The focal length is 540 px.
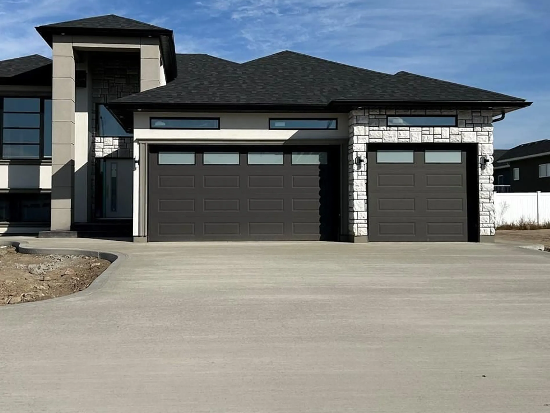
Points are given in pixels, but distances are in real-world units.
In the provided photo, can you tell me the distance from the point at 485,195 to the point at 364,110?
456 centimetres

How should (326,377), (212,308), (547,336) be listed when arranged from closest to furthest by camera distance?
1. (326,377)
2. (547,336)
3. (212,308)

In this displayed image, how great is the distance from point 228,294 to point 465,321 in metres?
3.27

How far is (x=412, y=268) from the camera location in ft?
35.4

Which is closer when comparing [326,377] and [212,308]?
[326,377]

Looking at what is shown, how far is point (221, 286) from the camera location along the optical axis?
8635mm

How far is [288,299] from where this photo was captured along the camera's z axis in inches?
302

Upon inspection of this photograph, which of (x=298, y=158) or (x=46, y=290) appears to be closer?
(x=46, y=290)

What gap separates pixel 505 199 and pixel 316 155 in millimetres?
12875

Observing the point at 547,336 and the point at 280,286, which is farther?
the point at 280,286

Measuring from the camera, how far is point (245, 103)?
55.4ft

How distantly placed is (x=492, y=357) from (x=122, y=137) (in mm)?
17794

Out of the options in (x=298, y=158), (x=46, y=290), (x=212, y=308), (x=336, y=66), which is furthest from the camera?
(x=336, y=66)

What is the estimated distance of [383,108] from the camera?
16839mm

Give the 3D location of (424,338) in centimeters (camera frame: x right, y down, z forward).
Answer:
(153, 136, 576)

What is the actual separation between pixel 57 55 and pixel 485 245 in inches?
619

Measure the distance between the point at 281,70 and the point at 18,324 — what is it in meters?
16.4

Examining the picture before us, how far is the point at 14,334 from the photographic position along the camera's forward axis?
5.60 meters

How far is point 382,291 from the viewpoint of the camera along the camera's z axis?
27.5 ft

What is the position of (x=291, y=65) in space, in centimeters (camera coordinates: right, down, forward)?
(63, -558, 2132)

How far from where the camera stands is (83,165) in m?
20.1

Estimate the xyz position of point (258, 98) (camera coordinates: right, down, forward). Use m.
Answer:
(-0.53, -3.47, 17.33)

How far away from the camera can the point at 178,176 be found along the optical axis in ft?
56.0
